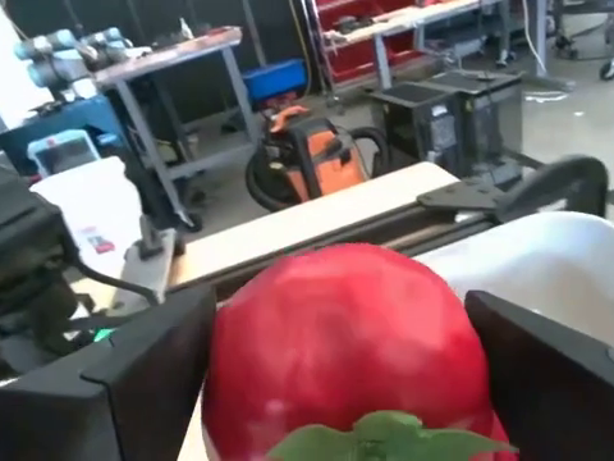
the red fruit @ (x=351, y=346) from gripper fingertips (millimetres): 31
